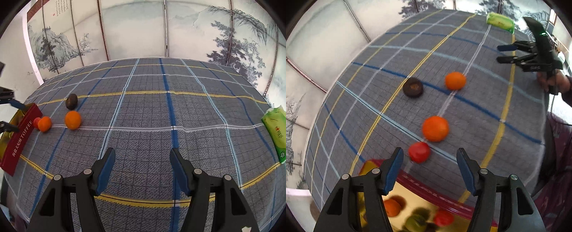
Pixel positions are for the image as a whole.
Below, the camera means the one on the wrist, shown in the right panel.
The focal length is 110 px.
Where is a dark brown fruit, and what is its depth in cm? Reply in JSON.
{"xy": [413, 87], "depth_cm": 20.5}
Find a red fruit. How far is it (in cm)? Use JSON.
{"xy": [419, 151], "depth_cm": 16.6}
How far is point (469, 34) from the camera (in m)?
0.282
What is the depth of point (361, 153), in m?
0.205
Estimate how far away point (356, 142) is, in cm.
21.6
